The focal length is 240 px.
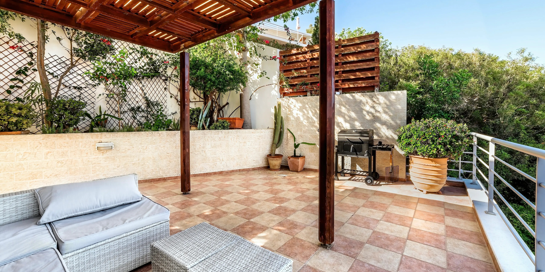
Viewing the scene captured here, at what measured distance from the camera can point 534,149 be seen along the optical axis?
1412 mm

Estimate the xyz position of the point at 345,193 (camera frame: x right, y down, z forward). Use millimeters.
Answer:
(1223, 962, 3969)

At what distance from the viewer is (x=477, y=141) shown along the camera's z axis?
566cm

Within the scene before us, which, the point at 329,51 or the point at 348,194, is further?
the point at 348,194

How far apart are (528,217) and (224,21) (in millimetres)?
8523

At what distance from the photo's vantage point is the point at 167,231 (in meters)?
2.09

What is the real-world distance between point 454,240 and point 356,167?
300 cm

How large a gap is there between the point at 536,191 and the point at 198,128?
5346 mm

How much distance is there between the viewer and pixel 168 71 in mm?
5914

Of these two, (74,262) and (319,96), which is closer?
(74,262)

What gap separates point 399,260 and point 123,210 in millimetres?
2379

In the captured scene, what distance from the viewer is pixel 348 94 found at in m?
5.41

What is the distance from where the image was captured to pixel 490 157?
263 centimetres

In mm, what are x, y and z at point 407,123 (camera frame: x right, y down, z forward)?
(3173, -295, 5568)

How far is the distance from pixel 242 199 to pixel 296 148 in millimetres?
2595

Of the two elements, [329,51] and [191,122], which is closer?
[329,51]

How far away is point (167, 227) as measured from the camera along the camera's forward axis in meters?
2.10

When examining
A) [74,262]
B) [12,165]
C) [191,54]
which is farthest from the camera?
[191,54]

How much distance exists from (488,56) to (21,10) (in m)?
16.1

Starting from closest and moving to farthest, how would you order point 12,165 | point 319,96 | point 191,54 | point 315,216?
point 319,96, point 315,216, point 12,165, point 191,54

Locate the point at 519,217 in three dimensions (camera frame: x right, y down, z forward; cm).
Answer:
(183, 60, 175)

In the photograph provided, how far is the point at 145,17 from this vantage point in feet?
9.40

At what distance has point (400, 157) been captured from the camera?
188 inches
